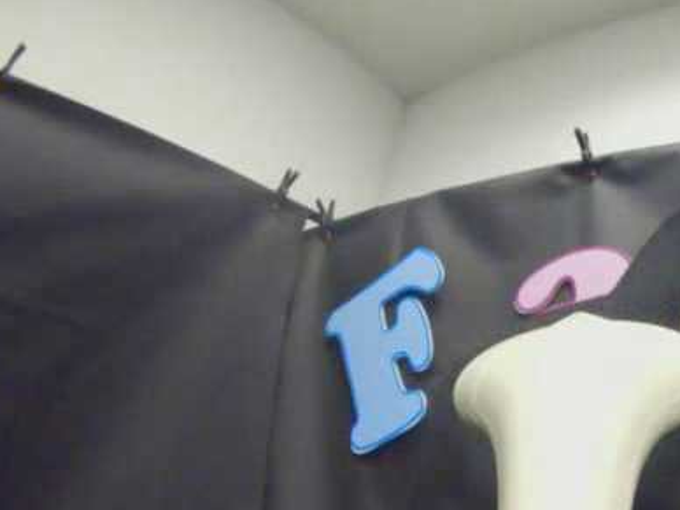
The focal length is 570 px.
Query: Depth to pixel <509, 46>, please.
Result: About 1879 millimetres.
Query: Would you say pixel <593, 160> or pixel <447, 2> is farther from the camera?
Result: Pixel <447, 2>.
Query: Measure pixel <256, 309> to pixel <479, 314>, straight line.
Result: About 398 millimetres.
